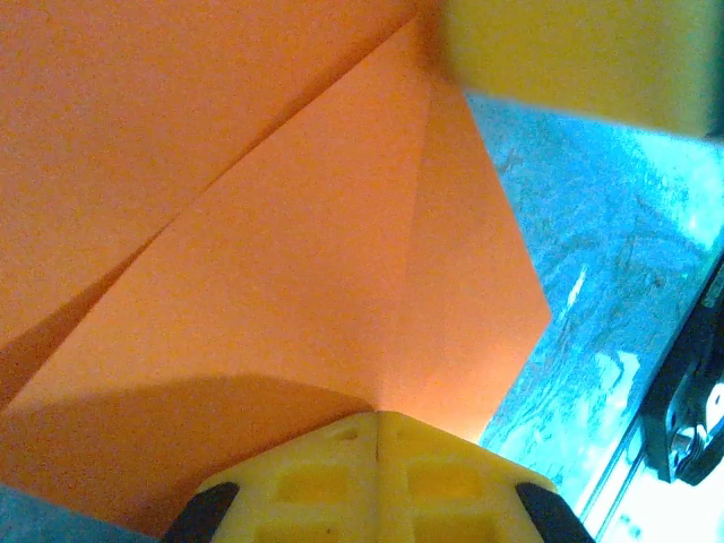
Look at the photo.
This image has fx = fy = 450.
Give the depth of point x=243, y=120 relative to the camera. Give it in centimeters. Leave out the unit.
6.6

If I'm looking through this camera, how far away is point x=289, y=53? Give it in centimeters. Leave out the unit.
6.9

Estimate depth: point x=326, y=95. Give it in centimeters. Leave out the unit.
7.4

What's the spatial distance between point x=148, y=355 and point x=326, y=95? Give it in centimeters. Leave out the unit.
4.9

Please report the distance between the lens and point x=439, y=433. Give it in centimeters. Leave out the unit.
7.9

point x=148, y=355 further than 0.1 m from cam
nope

